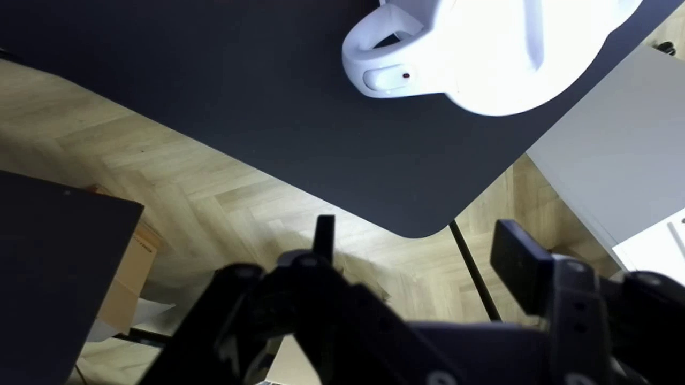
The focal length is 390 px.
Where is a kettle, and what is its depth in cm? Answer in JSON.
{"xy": [498, 53], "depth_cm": 26.9}
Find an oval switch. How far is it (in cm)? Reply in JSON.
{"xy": [386, 78], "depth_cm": 27.6}
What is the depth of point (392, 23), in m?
0.362
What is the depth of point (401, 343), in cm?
7.9
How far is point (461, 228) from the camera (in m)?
1.744
